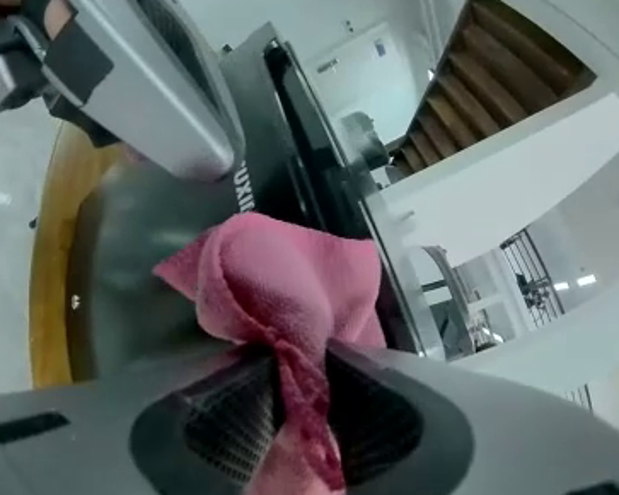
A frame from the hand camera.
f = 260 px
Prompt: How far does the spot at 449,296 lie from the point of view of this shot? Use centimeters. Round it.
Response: 127 cm

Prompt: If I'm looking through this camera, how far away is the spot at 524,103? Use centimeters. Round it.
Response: 151 cm

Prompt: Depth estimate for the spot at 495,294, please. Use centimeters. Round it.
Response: 542 cm

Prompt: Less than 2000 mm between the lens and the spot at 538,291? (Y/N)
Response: N

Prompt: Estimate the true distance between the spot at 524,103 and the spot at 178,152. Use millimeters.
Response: 2506 mm

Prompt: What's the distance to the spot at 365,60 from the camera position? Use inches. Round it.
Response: 125 in

